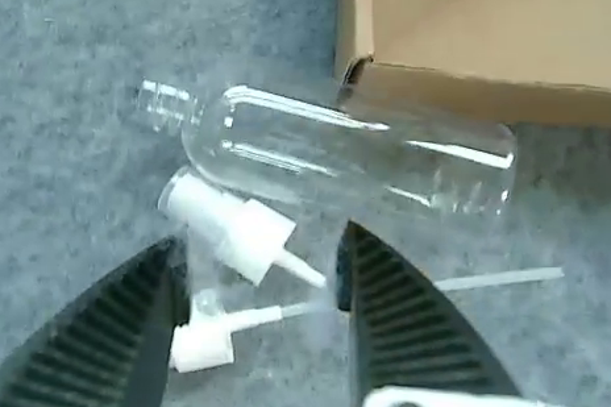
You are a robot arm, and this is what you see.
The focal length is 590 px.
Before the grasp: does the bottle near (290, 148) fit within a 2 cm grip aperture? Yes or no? no
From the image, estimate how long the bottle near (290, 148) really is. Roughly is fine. About 13 cm.
